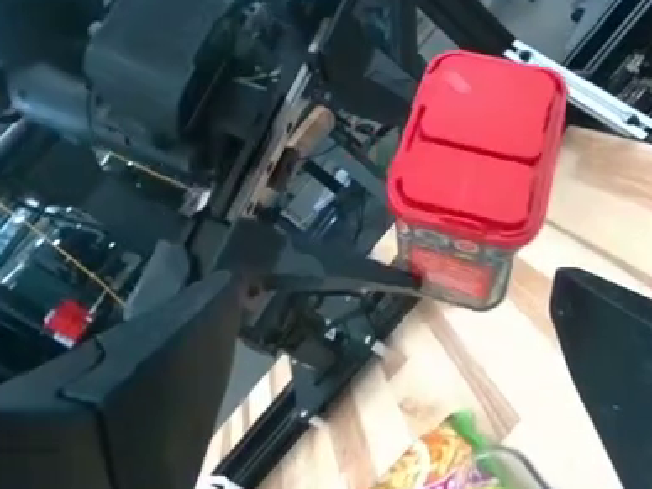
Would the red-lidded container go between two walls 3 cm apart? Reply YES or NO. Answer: NO
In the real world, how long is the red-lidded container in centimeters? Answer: 9.3
